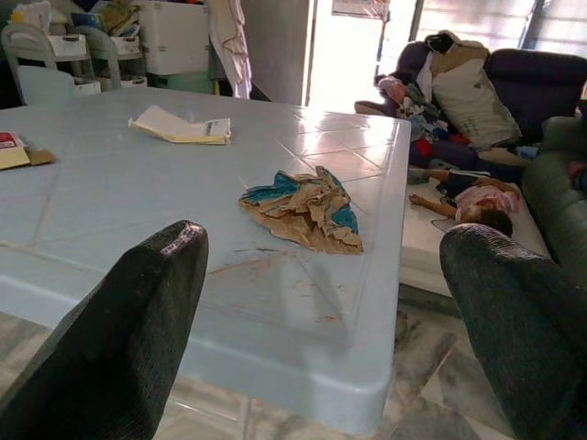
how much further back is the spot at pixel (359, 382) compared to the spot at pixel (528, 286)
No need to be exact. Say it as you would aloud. fourteen centimetres
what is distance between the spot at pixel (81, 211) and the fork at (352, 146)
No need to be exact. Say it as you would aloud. not in frame
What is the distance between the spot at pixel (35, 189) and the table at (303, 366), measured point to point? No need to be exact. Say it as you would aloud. thirty-seven centimetres
